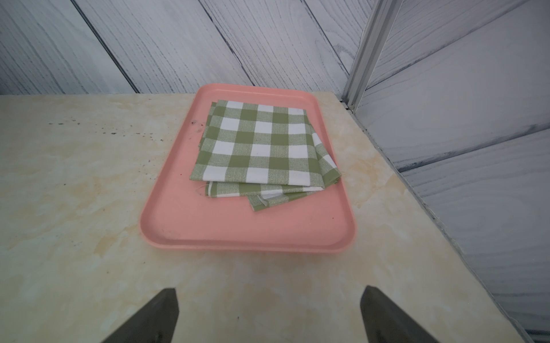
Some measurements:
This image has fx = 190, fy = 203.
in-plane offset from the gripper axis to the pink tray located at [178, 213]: 9.9 cm to the left, 3.0 cm down
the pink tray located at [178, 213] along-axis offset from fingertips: 10.3 cm
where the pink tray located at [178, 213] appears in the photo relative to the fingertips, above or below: above
